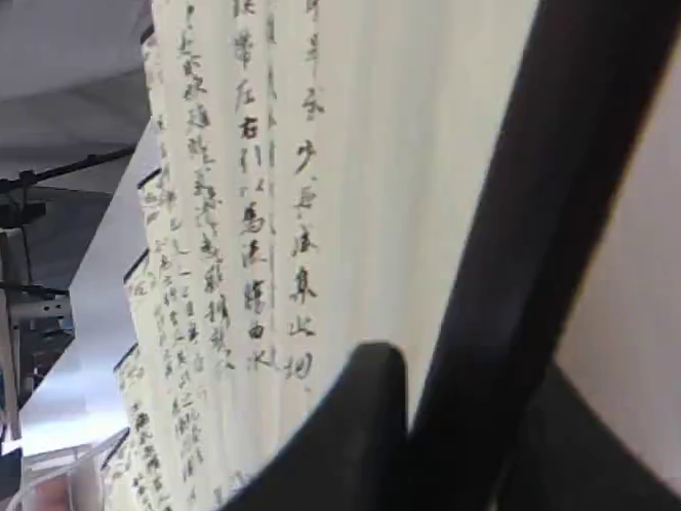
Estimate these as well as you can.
Prompt: Point x=471, y=463 or point x=62, y=188: which one is nearer the camera?
Response: point x=471, y=463

Prompt: Camera-to-point x=231, y=505 range?
Response: 8.2 centimetres

Prompt: Point x=358, y=370 and point x=667, y=437: which one is nearer to the camera?
Response: point x=358, y=370

Prompt: What's the camera's distance to point x=589, y=458?
Response: 8.5 centimetres

Prompt: Please tell me the depth of point x=31, y=222 as seen from the camera.
Response: 284.9 centimetres

